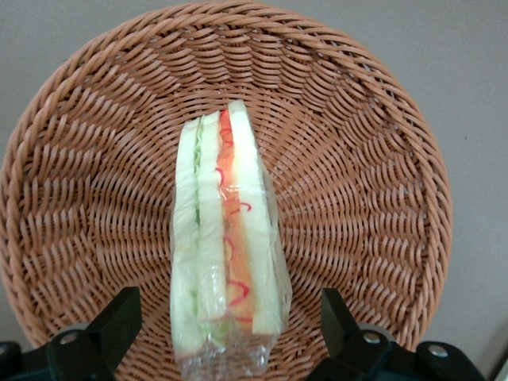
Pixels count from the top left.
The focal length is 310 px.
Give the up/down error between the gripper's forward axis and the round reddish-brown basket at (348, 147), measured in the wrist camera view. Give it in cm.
7.6 centimetres up.
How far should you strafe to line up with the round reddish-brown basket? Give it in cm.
8.3 centimetres to the right.
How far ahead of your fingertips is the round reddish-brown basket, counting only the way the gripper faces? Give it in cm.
Approx. 8.6 centimetres.
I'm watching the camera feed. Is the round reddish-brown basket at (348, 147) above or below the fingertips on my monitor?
Above.
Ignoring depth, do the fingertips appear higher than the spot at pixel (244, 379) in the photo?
Yes.
